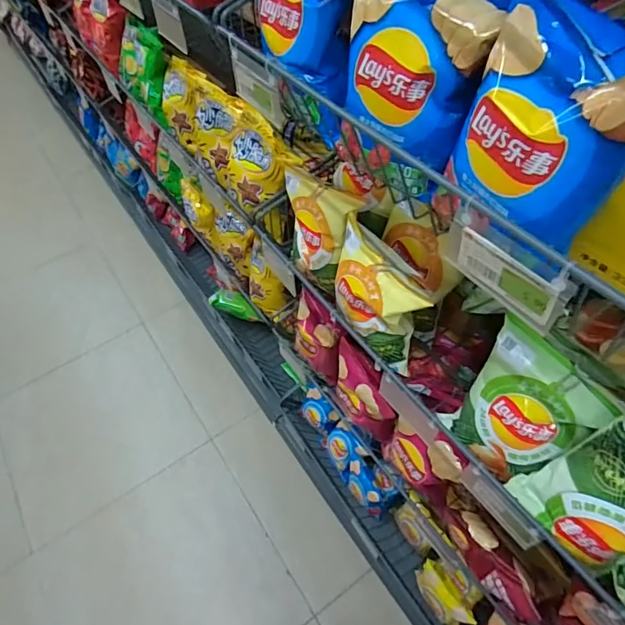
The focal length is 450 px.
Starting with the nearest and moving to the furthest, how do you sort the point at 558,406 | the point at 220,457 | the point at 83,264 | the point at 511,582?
1. the point at 558,406
2. the point at 511,582
3. the point at 220,457
4. the point at 83,264

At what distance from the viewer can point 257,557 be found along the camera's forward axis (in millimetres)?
1225

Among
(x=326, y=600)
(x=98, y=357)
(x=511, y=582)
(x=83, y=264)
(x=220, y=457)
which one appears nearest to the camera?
(x=511, y=582)

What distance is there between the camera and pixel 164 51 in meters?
0.934

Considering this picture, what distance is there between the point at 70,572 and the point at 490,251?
1435 millimetres

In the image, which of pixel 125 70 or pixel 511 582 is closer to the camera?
pixel 511 582

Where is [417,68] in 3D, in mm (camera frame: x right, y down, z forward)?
(85, -200, 374)

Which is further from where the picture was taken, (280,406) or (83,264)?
(83,264)

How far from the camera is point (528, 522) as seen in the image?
480mm

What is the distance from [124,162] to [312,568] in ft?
4.903

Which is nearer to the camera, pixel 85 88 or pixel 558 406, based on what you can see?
pixel 558 406

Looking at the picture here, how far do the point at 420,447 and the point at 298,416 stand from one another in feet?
1.778

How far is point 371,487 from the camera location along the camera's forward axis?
1.045 metres

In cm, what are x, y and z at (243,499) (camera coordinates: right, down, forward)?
(-20.3, 54.6, 131.1)

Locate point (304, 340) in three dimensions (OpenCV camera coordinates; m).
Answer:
(-0.016, 0.057, 0.910)

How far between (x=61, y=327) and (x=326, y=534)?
1.394 meters

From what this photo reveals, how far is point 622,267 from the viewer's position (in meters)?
0.384

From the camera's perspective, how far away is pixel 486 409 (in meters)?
0.539

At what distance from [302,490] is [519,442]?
886 mm

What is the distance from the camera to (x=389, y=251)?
1.987 ft

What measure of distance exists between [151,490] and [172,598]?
0.975 feet

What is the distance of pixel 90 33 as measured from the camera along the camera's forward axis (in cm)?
116.8

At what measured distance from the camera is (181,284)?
159.0 centimetres
